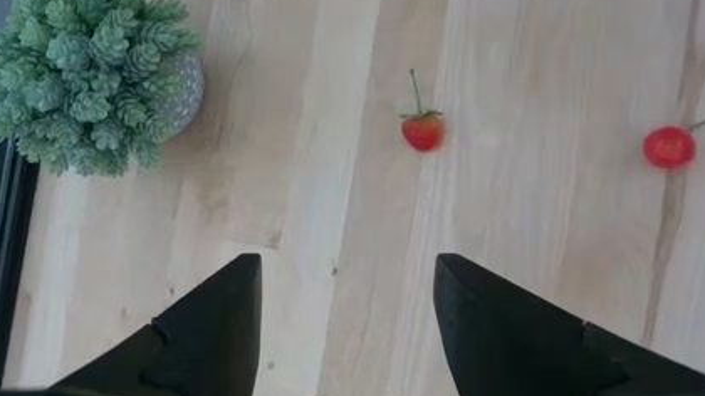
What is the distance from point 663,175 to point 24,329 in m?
0.514

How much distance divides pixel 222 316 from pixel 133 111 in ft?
0.956

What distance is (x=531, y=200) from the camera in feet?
1.141

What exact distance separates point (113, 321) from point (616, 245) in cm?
37.7

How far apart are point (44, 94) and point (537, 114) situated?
0.992 ft

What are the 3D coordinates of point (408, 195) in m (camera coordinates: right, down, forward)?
(0.037, -0.002, 0.371)

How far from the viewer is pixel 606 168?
33.7 centimetres

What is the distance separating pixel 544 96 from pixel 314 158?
158mm

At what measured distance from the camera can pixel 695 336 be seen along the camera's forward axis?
31.8 centimetres

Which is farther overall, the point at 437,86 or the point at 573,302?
the point at 437,86

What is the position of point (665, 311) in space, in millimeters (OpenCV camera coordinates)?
(175, 64, 323)

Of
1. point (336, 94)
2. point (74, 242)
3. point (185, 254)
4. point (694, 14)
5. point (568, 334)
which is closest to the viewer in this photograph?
point (568, 334)

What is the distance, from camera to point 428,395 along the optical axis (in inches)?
14.11

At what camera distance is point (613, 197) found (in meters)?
0.334

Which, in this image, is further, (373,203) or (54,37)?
(373,203)

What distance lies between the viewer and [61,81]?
315mm

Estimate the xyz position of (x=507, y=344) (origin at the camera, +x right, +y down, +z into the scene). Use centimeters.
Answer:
(2.1, 2.0, 7.8)

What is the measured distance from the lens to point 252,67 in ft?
1.359

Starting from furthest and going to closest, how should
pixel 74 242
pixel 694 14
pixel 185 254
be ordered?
pixel 74 242 > pixel 185 254 > pixel 694 14

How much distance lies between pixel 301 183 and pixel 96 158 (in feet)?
0.464

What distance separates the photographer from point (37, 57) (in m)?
0.313

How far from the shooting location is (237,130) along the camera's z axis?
0.415 metres

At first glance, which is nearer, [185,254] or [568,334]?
[568,334]
